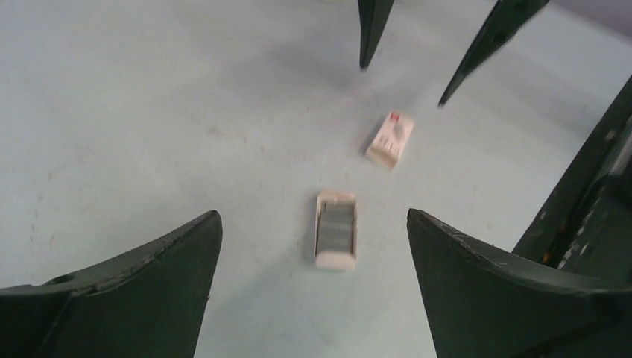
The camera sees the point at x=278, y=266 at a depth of 24.0 cm.
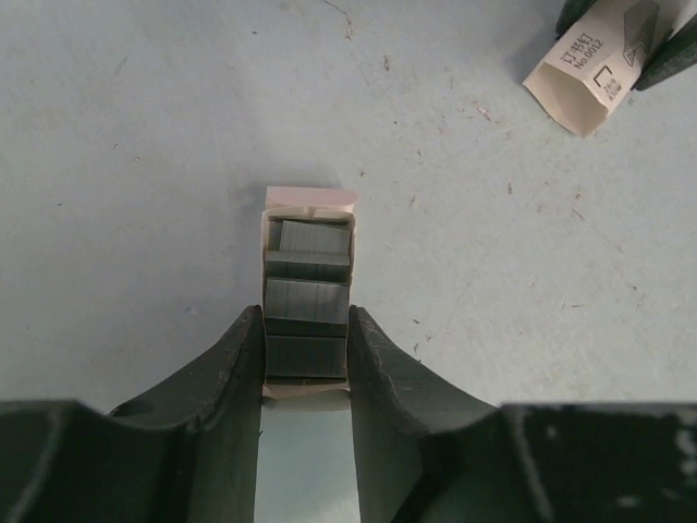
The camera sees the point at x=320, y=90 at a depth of 16.5 cm.
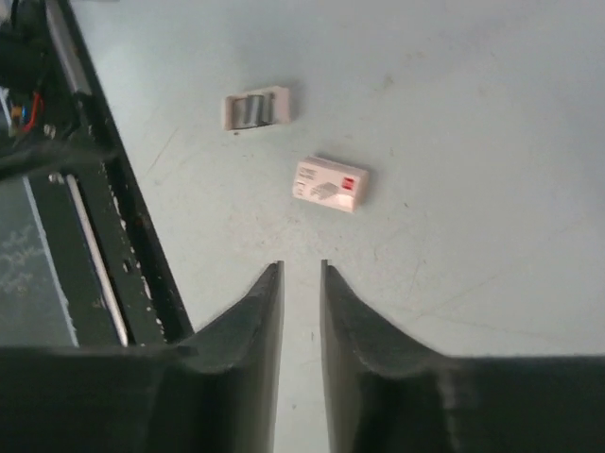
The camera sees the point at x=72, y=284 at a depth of 45.9 cm.
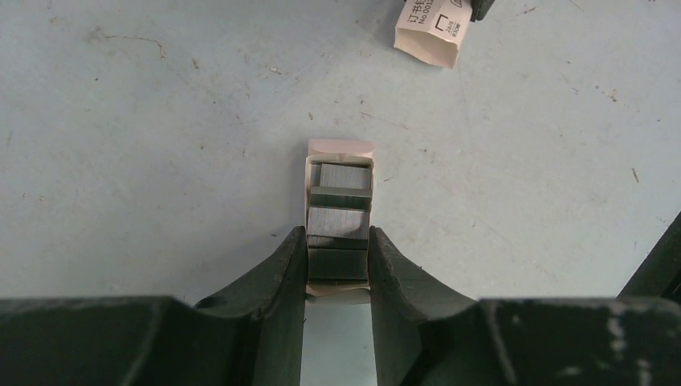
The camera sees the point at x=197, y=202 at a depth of 15.8 cm.
